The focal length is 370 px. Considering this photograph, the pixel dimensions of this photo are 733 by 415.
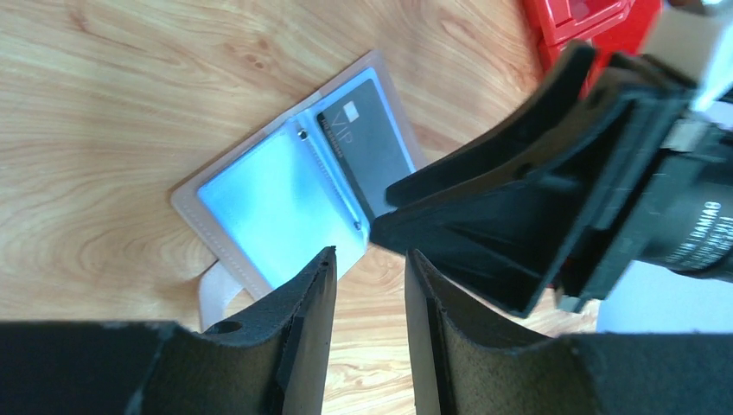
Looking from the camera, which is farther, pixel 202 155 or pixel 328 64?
pixel 328 64

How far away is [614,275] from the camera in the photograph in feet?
0.471

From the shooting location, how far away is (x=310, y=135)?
0.217 meters

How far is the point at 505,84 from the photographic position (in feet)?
1.193

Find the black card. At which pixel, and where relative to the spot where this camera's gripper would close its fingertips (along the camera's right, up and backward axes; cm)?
(366, 143), offset (-0.3, 6.2, -9.6)

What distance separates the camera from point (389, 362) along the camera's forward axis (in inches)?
11.65

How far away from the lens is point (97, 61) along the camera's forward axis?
0.151 meters

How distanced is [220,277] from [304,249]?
51 millimetres

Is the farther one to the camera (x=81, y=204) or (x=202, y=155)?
(x=202, y=155)

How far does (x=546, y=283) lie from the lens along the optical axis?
15.3 centimetres

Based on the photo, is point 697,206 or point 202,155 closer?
point 697,206

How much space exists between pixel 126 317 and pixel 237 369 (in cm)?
16.2

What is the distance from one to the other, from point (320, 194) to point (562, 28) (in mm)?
292

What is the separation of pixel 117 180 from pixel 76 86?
39mm

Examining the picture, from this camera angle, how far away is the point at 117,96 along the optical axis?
157mm

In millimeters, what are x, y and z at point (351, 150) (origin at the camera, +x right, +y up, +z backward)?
(-14, 39, -236)

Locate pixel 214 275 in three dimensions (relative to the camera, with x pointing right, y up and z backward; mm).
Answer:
(-82, -33, -194)

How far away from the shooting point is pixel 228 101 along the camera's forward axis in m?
0.189
